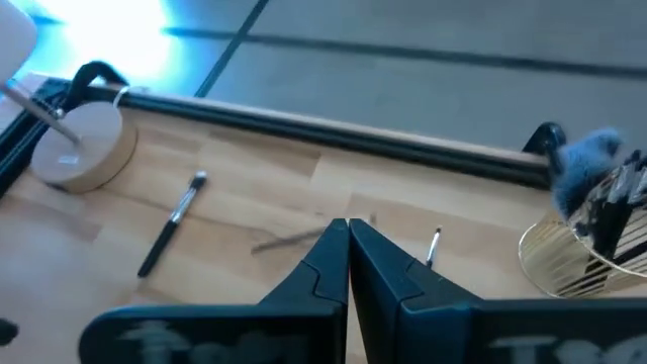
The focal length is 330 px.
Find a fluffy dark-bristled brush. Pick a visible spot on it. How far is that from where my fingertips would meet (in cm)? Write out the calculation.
Where the fingertips would meet: at (353, 234), depth ≈ 10.9 cm
Fluffy dark-bristled brush: at (587, 156), depth ≈ 20.5 cm
Forward = object depth − fingertip depth = 20.5 − 10.9 = 9.6 cm
Right of the fingertips ≈ 15.7 cm
Down from the fingertips ≈ -3.2 cm
Distance = √(forward² + right² + down²) = √(9.6² + 15.7² + (-3.2)²) = 18.7 cm
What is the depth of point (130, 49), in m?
2.14
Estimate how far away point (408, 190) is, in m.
0.37
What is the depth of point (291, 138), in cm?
43.4
